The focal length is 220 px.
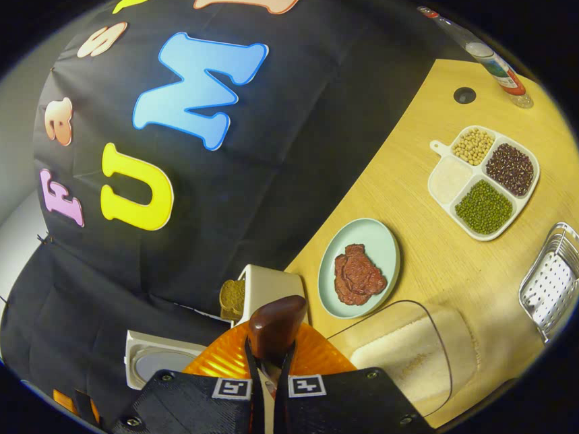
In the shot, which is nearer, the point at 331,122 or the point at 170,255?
the point at 331,122

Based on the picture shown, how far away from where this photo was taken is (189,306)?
0.902 meters

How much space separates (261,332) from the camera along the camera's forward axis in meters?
0.084

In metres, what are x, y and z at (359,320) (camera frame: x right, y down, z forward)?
(0.135, 0.214, 0.345)

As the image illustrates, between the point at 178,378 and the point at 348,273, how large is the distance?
1.255 feet

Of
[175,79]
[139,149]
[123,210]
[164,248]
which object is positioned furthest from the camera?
[164,248]

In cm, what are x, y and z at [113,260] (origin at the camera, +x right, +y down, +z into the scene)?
(-75.4, 20.6, 68.9)

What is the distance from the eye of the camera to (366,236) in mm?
416

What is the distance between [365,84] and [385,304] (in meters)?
0.542

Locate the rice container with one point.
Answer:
(407, 358)

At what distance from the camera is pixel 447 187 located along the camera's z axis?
27.1cm

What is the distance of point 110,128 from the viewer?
1.497ft

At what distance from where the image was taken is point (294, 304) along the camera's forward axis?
0.092 m

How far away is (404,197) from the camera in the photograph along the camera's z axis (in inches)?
14.71

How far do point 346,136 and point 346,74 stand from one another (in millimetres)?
188

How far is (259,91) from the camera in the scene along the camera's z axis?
43.9cm

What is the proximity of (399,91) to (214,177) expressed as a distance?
0.579 metres

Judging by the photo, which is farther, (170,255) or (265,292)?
(170,255)
